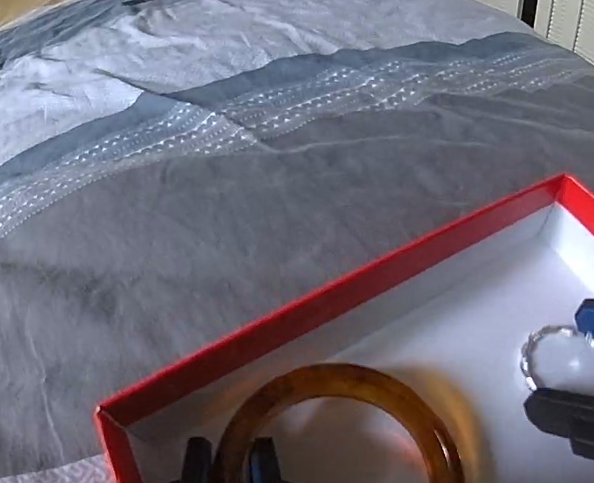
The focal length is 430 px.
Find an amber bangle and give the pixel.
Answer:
[440, 462]

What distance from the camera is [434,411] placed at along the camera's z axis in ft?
0.428

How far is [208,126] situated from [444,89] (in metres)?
0.179

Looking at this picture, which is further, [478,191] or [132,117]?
[132,117]

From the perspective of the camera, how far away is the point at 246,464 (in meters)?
0.112

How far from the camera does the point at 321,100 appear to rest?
0.288 m

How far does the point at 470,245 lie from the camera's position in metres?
0.148

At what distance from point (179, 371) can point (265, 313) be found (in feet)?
0.202

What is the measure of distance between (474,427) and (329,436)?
0.166ft

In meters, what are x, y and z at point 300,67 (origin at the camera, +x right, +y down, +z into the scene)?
(0.007, -0.144, 0.335)

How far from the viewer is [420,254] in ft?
0.440

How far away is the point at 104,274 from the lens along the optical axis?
7.08 inches

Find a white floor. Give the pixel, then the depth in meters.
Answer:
(447, 357), 0.143 meters

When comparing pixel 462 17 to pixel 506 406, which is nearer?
pixel 506 406

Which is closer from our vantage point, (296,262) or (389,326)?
(389,326)

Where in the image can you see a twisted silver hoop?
(563, 361)

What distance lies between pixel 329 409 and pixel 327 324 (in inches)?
1.14

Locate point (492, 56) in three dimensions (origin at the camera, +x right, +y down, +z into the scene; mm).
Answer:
(203, -198, 385)

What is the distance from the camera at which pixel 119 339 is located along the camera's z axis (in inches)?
6.10

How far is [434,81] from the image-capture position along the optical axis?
0.320 meters
